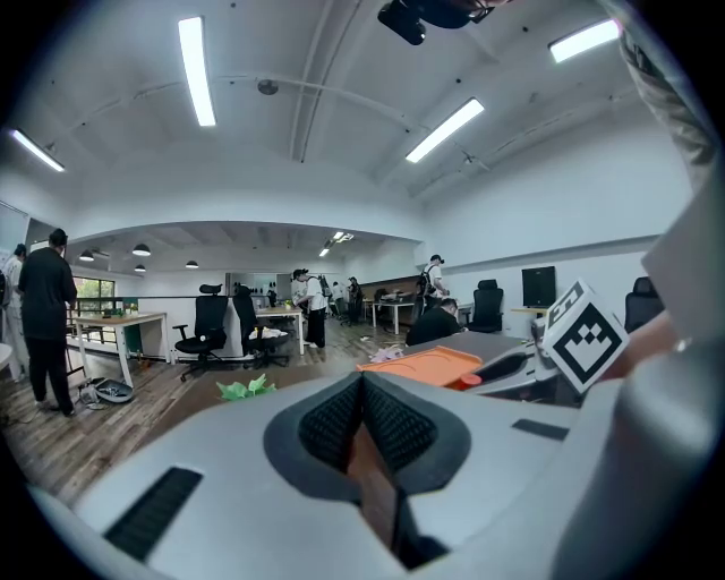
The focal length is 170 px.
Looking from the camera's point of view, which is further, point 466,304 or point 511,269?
point 466,304

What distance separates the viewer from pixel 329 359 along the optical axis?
250.2cm

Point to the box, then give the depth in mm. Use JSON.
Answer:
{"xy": [421, 364], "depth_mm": 358}

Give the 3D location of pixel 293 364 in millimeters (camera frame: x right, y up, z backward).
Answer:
(-988, -1098, -2267)

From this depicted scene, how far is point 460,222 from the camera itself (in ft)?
9.613

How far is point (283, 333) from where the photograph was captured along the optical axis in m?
2.208

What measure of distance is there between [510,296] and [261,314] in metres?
3.968

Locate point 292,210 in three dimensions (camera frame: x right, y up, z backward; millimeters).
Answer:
(-1126, 1283, -2527)

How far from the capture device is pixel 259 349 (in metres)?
1.864

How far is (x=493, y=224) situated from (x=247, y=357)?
442.2cm

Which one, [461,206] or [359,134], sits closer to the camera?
[359,134]

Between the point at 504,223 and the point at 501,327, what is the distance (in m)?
1.662

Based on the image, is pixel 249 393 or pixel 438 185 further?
pixel 438 185

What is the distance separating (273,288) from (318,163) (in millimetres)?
3623

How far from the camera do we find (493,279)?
8.324ft

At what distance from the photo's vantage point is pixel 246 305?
80.61 inches

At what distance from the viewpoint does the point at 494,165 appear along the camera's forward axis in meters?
2.120

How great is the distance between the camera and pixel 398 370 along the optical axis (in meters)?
0.334
